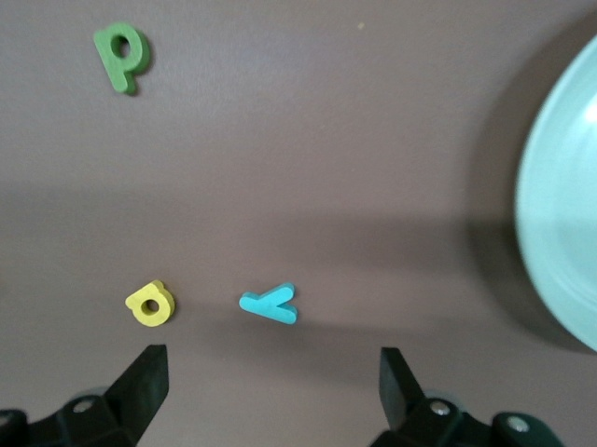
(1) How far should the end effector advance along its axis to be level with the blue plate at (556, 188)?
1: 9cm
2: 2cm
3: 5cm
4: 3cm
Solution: 4
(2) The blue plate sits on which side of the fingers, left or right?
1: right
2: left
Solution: 1
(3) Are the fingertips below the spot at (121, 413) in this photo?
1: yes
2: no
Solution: 2
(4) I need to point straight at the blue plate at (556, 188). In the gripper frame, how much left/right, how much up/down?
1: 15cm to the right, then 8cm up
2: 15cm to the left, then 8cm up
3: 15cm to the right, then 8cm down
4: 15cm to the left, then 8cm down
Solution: 1
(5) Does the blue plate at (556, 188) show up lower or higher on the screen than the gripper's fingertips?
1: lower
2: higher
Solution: 2
